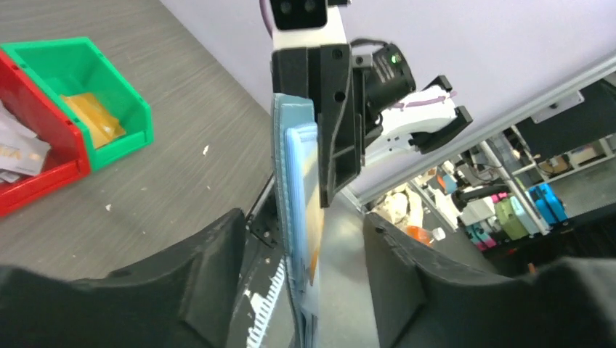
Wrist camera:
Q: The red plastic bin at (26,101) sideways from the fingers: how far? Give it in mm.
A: 357 millimeters left.
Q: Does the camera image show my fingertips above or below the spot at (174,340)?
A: Above.
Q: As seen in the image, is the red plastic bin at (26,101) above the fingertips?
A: Yes.
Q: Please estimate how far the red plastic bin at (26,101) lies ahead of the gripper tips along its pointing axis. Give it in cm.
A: 24.6 centimeters.
